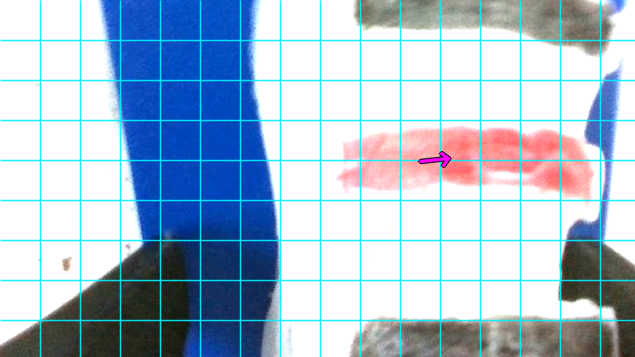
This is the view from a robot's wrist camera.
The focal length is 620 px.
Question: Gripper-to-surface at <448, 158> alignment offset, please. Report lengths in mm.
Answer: Right 11 mm, then up 35 mm

